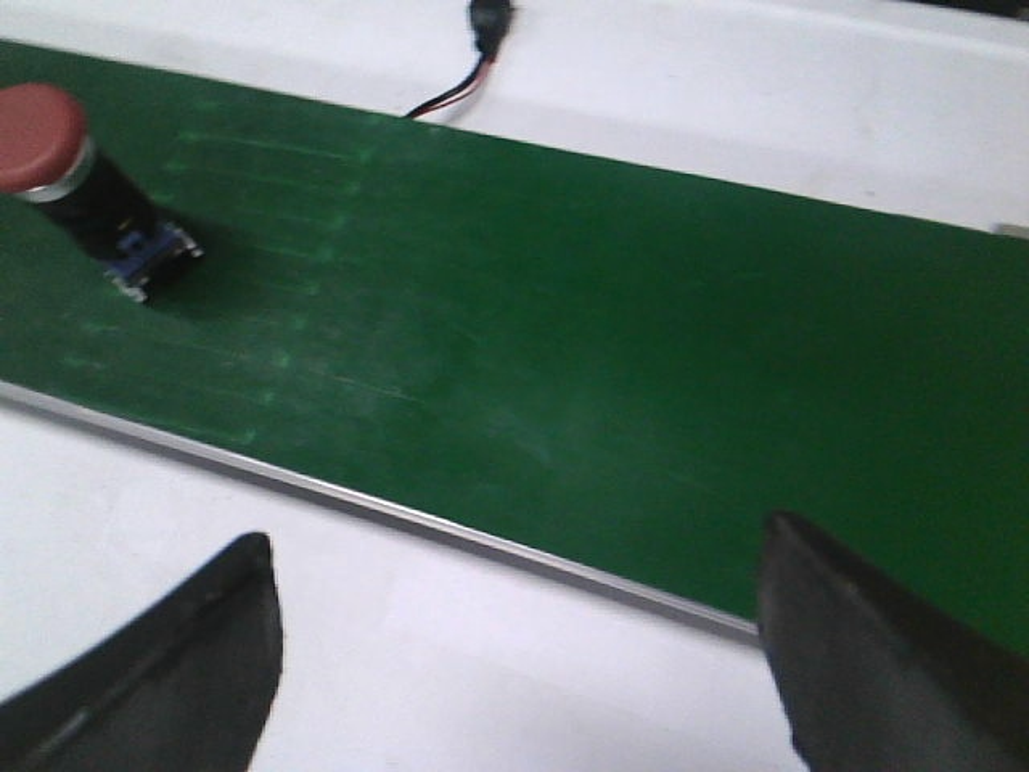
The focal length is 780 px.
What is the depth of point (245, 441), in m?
0.267
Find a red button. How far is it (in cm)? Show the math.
Location: (40, 116)
Opposite edges: (43, 84), (43, 185)
Size in pixels = 185 - 84 = 101 px
Actual size ≈ 3.1 cm
Distance = focal length * actual size / size in pixels = 780 * 3.1 / 101 = 23.9 cm
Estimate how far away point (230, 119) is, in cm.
31.3
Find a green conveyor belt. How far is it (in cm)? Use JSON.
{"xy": [590, 361], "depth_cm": 26.6}
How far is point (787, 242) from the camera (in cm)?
27.5
